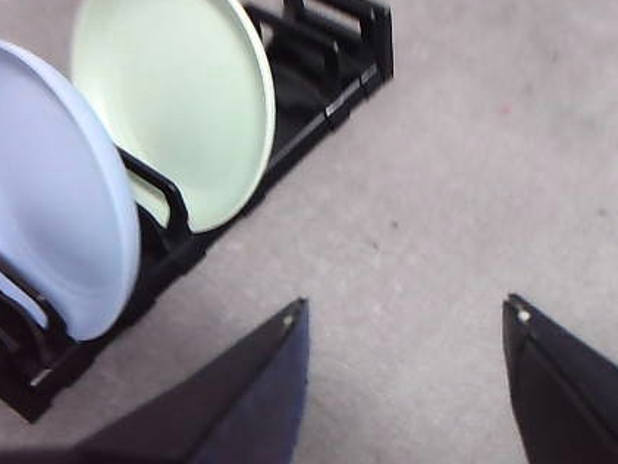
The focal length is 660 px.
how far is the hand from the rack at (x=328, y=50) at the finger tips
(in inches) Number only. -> 17.4
